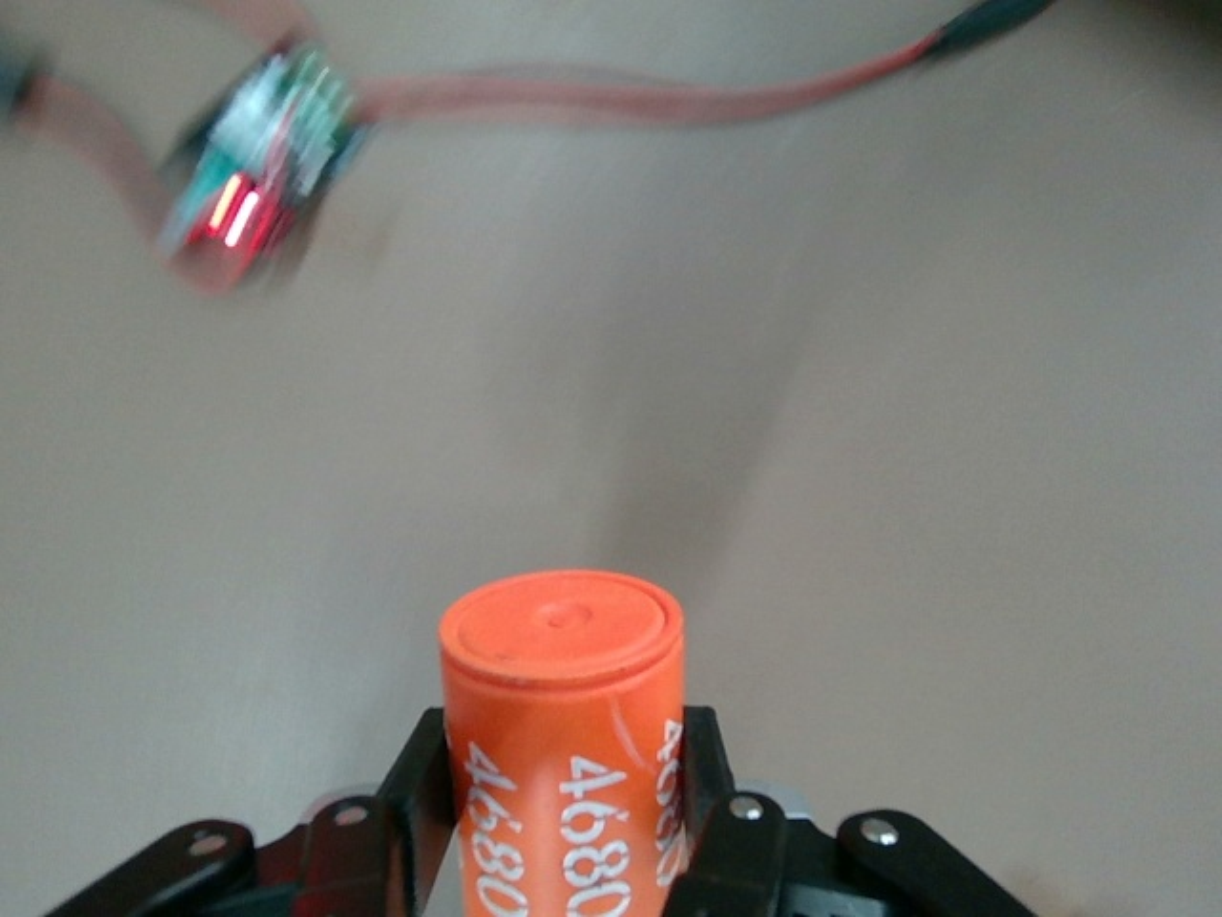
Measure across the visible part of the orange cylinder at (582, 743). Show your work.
Actual size ≈ 4.3 cm
Edges: (450, 745), (681, 743)
Size in pixels = √((681 − 450)² + (745 − 743)²) = 231 px
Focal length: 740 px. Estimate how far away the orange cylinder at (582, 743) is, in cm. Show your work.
Depth = focal length × actual size / size in pixels = 740 × 4.3 / 231 = 13.8 cm
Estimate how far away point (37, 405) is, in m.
0.231
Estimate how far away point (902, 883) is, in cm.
9.5
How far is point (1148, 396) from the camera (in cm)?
27.8
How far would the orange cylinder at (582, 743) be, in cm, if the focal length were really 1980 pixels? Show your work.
Depth = focal length × actual size / size in pixels = 1980 × 4.3 / 231 = 36.9 cm
